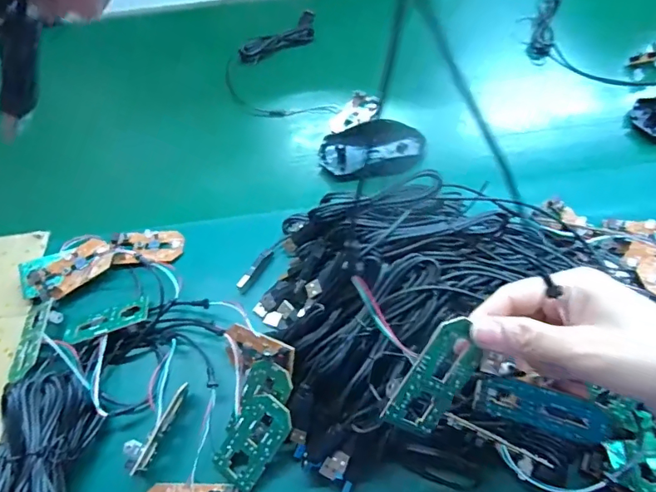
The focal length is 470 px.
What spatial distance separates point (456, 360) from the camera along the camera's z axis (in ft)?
0.84

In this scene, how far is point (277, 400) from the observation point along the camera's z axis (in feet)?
1.10

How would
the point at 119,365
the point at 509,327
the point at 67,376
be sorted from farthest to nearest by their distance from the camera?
the point at 119,365, the point at 67,376, the point at 509,327

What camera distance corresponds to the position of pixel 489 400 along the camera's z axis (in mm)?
292

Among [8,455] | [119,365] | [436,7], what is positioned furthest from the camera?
[436,7]

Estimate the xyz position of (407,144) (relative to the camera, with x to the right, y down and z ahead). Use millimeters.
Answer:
(88, -112, 517)

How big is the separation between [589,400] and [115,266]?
39.0 centimetres

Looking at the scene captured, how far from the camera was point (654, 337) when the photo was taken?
0.22m

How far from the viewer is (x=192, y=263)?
0.44m

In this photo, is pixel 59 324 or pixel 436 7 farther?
pixel 436 7

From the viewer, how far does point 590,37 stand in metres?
0.70

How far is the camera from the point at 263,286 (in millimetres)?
432

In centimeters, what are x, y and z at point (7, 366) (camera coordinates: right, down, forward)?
(-27.0, 10.2, 39.4)

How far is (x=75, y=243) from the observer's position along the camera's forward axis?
1.454ft

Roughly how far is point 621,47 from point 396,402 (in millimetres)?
690

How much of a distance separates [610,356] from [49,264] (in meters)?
0.44

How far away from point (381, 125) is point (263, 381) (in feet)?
1.04

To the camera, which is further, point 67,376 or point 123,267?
point 123,267

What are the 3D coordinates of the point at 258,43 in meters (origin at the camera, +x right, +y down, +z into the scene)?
(-0.089, -0.259, 0.599)

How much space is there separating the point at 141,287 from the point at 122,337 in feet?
0.17

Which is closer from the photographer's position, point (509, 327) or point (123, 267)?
point (509, 327)

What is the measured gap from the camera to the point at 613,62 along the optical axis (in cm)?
67.4

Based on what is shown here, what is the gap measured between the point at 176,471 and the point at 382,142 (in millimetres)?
374
